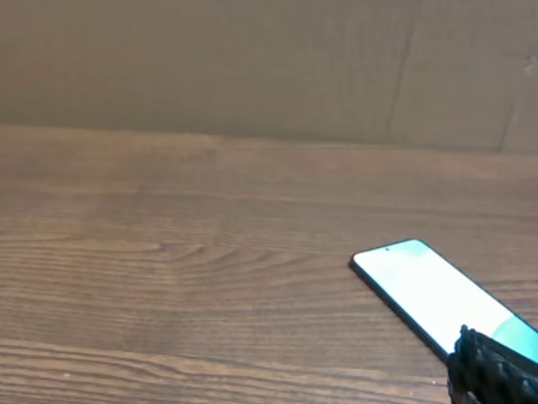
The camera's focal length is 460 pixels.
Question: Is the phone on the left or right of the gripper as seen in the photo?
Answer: right

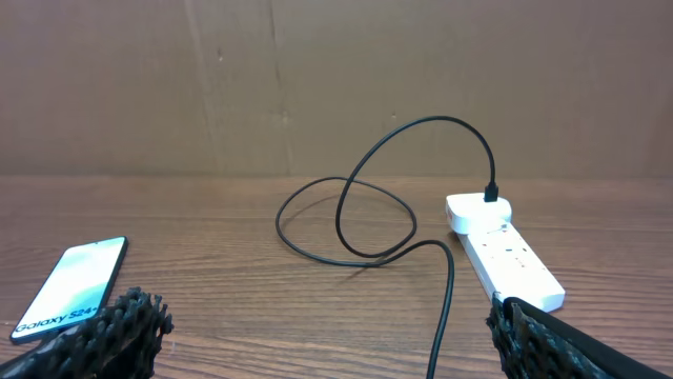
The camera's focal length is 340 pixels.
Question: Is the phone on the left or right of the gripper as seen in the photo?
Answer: left

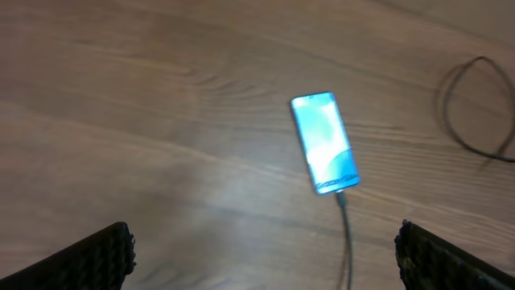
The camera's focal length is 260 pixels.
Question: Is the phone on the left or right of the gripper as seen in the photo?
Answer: right

